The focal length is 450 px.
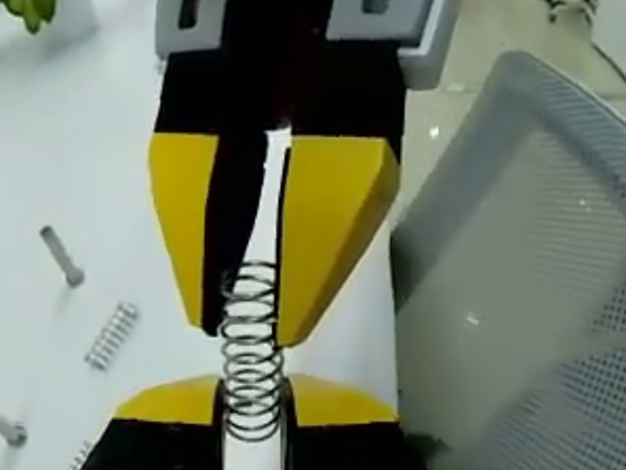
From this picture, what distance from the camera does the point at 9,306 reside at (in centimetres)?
29.8

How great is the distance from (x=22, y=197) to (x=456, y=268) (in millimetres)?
411

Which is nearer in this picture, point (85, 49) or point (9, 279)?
point (9, 279)

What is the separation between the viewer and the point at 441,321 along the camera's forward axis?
0.304 metres

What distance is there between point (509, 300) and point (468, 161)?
0.094m

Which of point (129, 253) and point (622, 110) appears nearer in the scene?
point (129, 253)

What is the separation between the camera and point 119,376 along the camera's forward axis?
10.43 inches

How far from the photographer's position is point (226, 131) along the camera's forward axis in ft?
0.329

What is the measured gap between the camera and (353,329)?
0.948 feet

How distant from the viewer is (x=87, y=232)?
352 mm

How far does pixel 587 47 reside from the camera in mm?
2245

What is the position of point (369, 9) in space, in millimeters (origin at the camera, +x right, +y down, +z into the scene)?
(14, -50, 91)

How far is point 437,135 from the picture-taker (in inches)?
67.70

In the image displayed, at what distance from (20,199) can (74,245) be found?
11.2 cm

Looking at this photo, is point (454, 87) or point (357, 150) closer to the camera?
point (357, 150)

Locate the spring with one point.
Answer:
[253,355]

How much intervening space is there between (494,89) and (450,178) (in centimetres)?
6.9

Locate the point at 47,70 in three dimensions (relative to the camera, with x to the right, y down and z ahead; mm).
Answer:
(-431, -260, 596)
